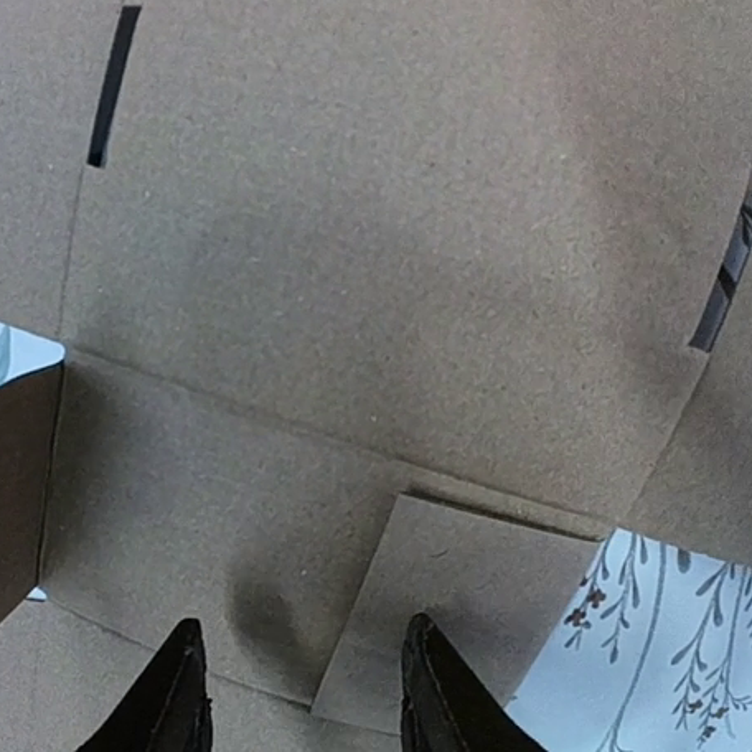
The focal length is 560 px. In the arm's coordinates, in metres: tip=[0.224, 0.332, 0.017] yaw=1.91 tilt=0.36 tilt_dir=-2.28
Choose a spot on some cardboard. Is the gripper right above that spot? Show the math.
Cardboard: at (493, 579)
Where the gripper would land: (310, 618)
Error right in the picture ≈ 0.034 m
Error up in the picture ≈ 0.010 m
Picture right, in the arm's axes = (cos(yaw), sin(yaw)) = (cos(1.91), sin(1.91)) = (-0.333, 0.943)
Picture up, in the arm's axes = (-sin(yaw), cos(yaw)) = (-0.943, -0.333)
Move = error right * picture right + error up * picture up = 0.034 * (-0.333, 0.943) + 0.010 * (-0.943, -0.333) = (-0.021, 0.029) m
Target = tip + move = (0.224, 0.332) + (-0.021, 0.029) = (0.203, 0.361) m
Distance to move = sqrt((-0.021)^2 + 0.029^2) = 0.036 m
Lined up (within 0.02 m)? 0.036 >= 0.02, so no
